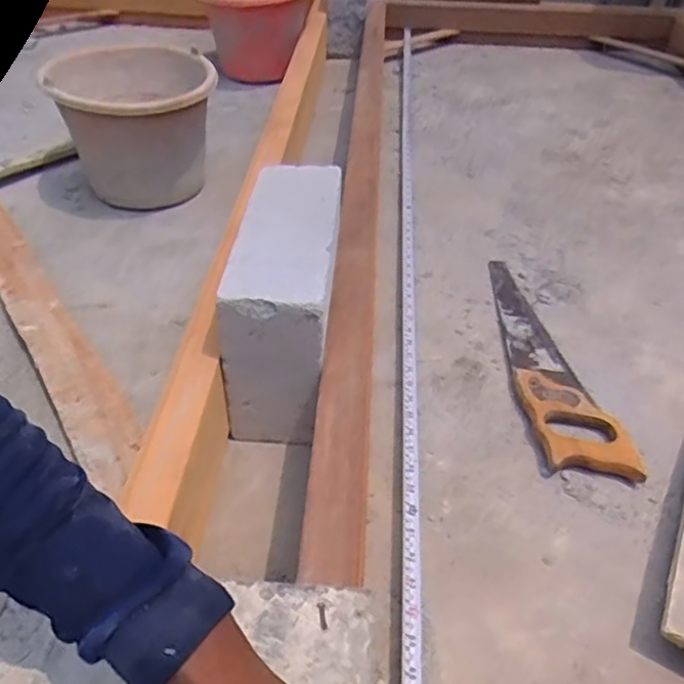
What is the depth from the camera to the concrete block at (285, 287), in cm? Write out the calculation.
Opposite edges: (289, 165), (256, 442)
Actual size across the line of sight ≈ 32.1 cm
Size in the image = √((289 - 256)² + (442 - 165)²) = 279 px
Focal length ≈ 640 px
Depth = focal length × actual size / size in the image = 640 × 32.1 / 279 = 73.6 cm
